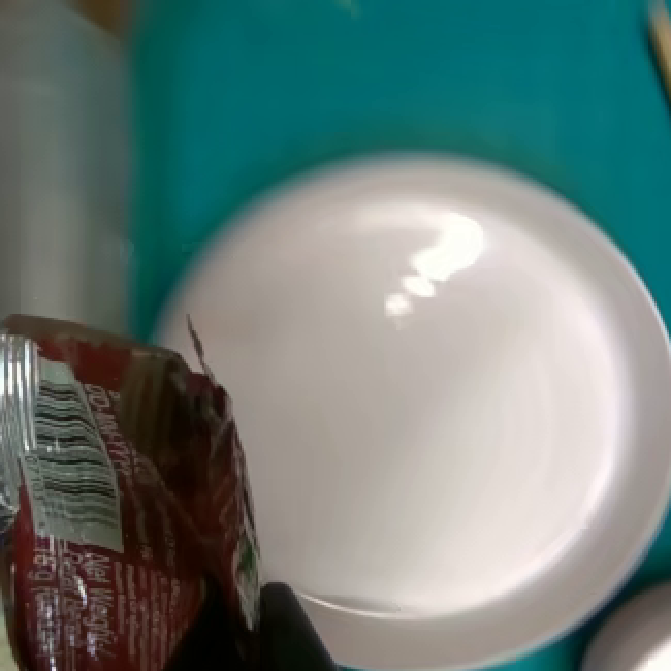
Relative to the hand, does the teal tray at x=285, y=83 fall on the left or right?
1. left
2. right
2

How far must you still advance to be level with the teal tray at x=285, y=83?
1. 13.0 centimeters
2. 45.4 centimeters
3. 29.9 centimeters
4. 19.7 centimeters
4

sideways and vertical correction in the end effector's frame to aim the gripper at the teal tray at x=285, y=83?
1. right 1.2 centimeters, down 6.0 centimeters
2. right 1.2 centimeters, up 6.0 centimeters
2

